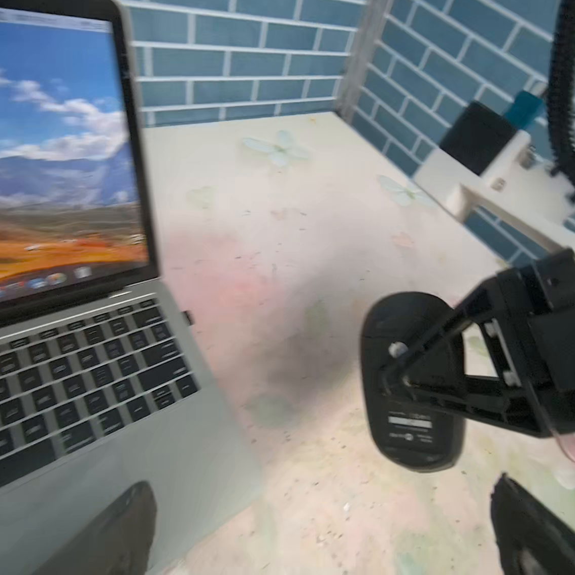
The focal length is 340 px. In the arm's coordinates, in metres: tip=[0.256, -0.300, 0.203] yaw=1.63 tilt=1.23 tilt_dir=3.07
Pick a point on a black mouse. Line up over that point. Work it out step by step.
Black mouse: pixel (416, 439)
Spot straight below the gripper: (229, 566)
Error right in the image ≈ 0.078 m
Error up in the image ≈ 0.042 m
Image right, in the arm's axes = (cos(yaw), sin(yaw)) = (cos(1.63), sin(1.63)) = (-0.059, 0.998)
Image up, in the arm's axes = (-sin(yaw), cos(yaw)) = (-0.998, -0.059)
Move = error right × image right + error up × image up = 0.078 × (-0.059, 0.998) + 0.042 × (-0.998, -0.059) = (-0.047, 0.075) m
New position = tip + move = (0.256, -0.300) + (-0.047, 0.075) = (0.209, -0.225) m
Distance to move = √((-0.047)² + 0.075²) = 0.089 m
Lined up before the move (within 0.02 m)? 0.089 ≥ 0.02, so no
